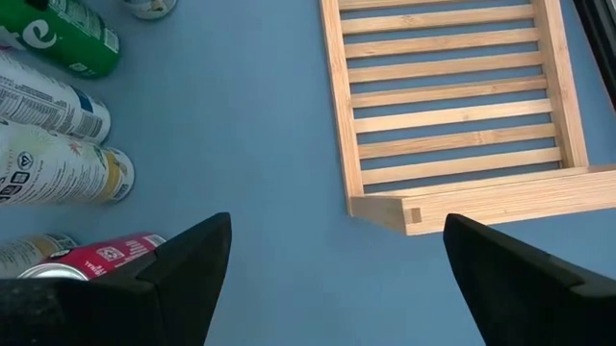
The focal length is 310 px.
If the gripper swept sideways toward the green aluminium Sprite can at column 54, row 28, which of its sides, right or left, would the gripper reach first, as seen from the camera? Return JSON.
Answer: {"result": "right"}
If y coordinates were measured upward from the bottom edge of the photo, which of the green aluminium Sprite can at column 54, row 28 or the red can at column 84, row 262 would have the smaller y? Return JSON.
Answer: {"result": "the red can"}
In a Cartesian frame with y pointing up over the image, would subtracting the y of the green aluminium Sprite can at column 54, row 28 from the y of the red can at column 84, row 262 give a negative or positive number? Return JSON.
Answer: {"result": "negative"}
